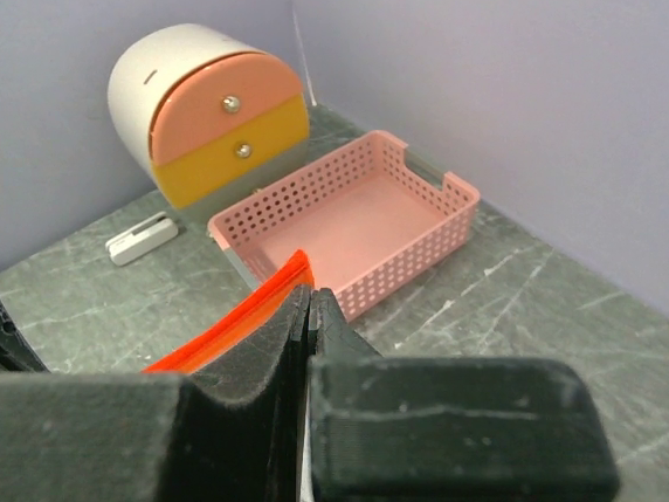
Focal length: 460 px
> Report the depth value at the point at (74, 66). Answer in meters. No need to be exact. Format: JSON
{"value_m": 0.65}
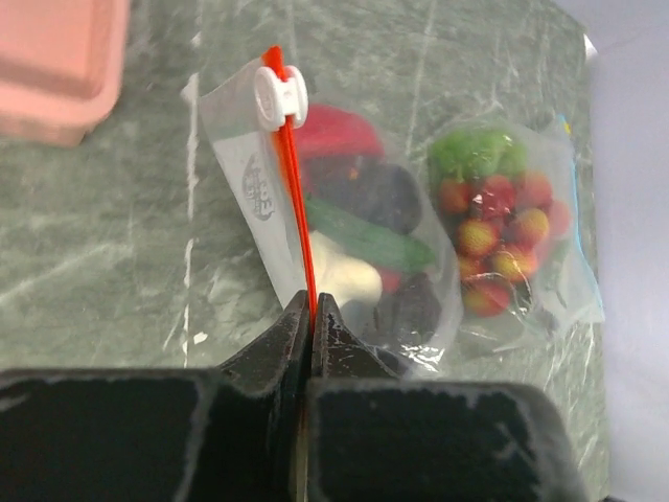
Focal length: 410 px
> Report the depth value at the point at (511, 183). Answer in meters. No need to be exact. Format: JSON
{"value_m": 0.36}
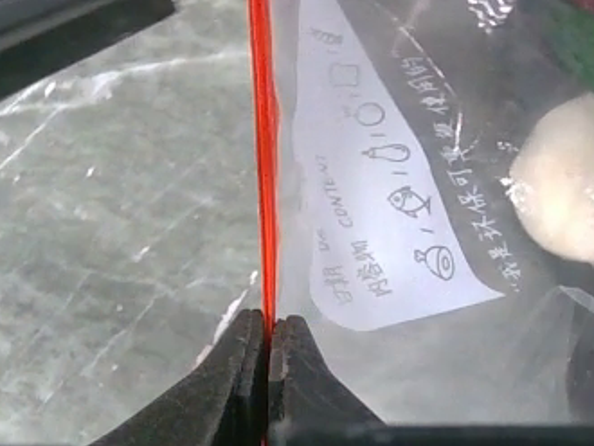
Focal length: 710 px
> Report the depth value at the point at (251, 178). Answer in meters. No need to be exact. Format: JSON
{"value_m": 0.30}
